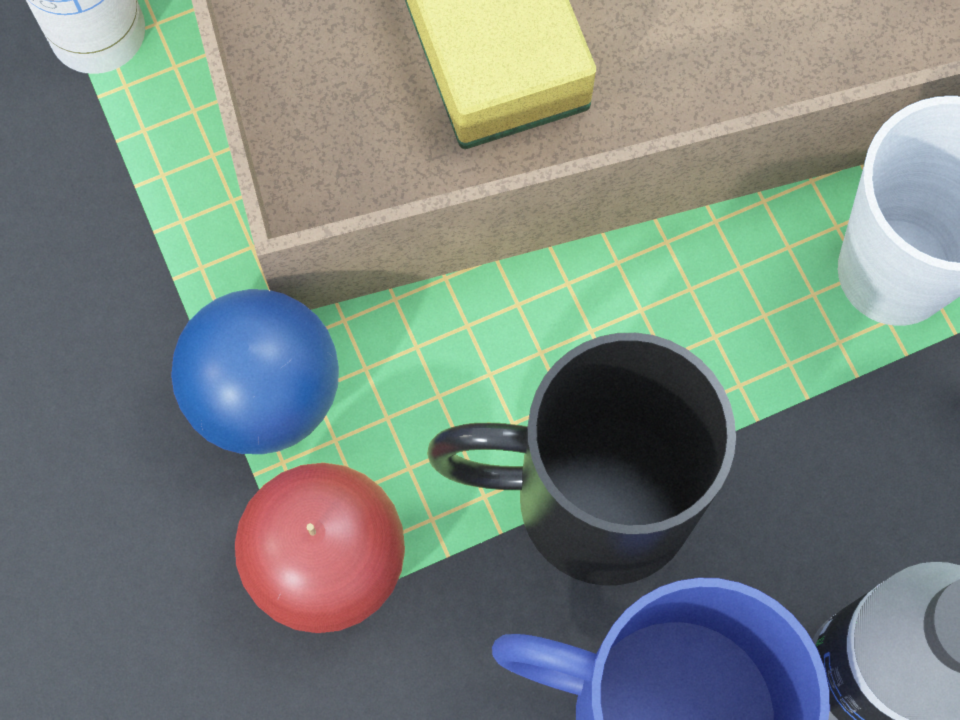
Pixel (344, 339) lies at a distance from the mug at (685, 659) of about 19.5 cm.
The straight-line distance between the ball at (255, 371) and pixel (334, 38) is 18.7 cm.
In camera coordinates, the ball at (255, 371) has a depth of 61.7 cm.
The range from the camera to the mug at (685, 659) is 64.6 cm.
